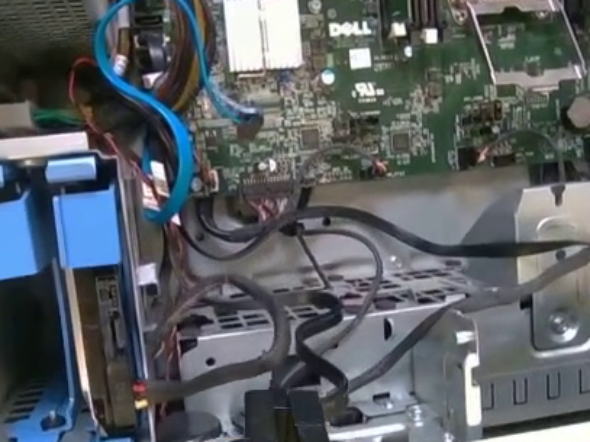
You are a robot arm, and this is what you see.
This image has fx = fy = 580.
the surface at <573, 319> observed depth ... 311 millimetres
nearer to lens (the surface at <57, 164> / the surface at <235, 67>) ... The surface at <57, 164>
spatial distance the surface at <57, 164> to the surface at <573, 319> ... 266 millimetres
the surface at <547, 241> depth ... 291 millimetres
